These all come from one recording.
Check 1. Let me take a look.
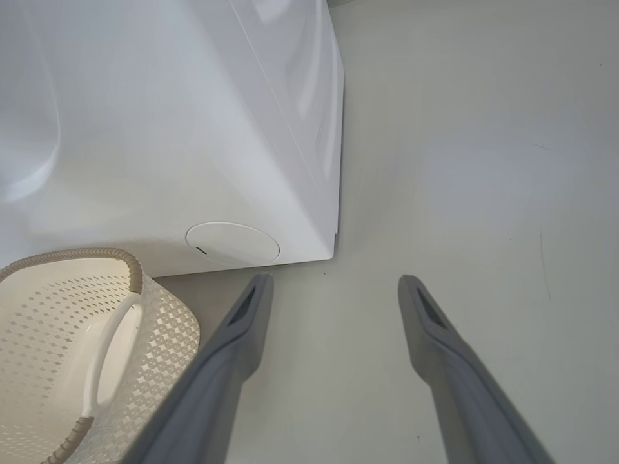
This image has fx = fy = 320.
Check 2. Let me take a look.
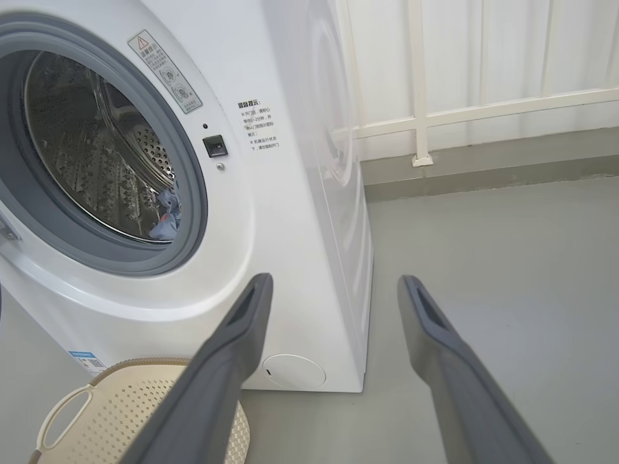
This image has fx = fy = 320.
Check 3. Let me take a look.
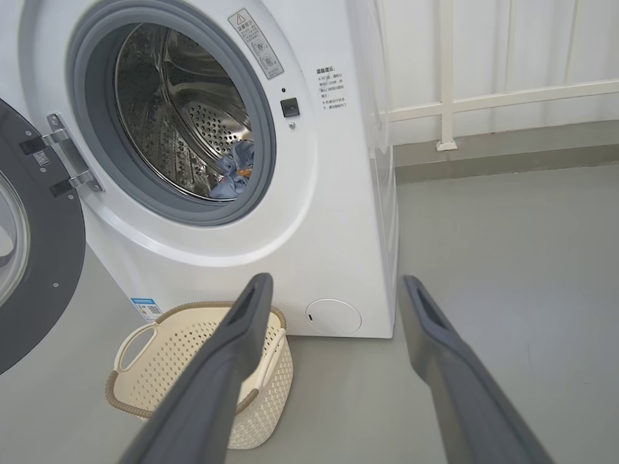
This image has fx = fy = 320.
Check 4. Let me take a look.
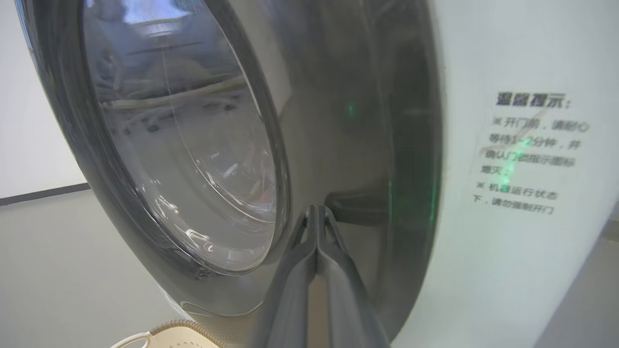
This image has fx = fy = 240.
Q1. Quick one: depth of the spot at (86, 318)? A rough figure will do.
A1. Its depth is about 549 mm.

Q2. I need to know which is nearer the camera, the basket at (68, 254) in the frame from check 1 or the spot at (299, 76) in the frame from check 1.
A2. The spot at (299, 76) in the frame from check 1 sits closer.

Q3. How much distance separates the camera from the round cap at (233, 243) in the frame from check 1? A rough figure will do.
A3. It's 370 mm away.

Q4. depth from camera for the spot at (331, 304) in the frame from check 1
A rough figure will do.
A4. 379 mm, roughly.

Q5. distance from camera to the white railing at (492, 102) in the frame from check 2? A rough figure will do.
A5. It's roughly 994 mm from the lens.

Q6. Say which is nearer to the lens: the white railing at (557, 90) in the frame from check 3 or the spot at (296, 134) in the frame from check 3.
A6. Closer: the spot at (296, 134) in the frame from check 3

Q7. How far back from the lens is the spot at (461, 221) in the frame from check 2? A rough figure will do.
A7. 910 mm, roughly.

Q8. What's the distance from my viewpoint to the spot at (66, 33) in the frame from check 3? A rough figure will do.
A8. Roughly 417 mm.

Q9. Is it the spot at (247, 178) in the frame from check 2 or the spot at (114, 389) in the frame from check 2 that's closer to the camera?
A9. The spot at (247, 178) in the frame from check 2 is nearer the lens.

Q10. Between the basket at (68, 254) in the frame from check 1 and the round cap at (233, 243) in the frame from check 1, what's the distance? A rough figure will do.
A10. About 207 mm.

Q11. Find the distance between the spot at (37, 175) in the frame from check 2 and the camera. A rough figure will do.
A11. That's 479 mm.

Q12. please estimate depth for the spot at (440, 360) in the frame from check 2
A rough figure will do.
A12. The spot at (440, 360) in the frame from check 2 sits about 70 mm away.

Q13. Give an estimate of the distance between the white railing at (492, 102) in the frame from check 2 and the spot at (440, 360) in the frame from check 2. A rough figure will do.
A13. Close to 1175 mm.

